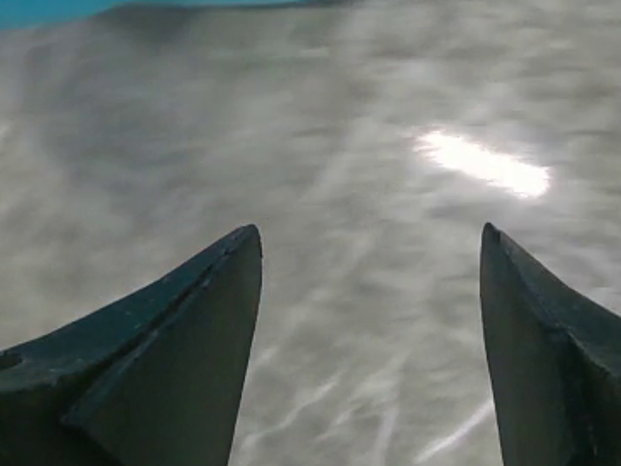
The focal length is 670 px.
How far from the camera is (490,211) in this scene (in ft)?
0.776

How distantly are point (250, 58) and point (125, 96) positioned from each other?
3.10 inches

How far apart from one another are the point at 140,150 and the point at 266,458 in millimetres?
160

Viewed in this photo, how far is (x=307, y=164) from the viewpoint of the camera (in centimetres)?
27.6

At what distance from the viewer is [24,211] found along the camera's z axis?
39.3 centimetres

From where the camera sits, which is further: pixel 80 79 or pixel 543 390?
pixel 80 79

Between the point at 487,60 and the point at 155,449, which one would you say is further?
the point at 487,60

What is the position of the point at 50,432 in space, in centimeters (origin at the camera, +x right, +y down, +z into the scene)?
(-2.3, 1.8, 6.5)

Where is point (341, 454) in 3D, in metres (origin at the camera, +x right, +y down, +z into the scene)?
(0.014, 0.099, 0.312)

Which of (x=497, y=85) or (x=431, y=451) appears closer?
(x=497, y=85)

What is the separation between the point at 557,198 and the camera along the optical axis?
0.726 ft

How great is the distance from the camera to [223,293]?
0.122 m

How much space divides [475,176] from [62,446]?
19.2 cm

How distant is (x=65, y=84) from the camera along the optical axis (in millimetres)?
345

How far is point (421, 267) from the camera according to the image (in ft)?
0.852

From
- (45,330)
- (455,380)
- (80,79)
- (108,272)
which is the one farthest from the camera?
(45,330)

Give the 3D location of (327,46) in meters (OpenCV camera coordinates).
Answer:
(0.006, -0.072, 0.255)

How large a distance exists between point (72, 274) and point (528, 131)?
10.50 inches

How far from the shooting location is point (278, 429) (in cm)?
32.9

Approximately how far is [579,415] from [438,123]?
7.09 inches

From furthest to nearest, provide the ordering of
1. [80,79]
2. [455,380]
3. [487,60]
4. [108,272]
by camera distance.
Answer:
[108,272] > [80,79] > [455,380] > [487,60]

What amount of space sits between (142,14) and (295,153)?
0.326 ft

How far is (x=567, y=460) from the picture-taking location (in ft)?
0.243
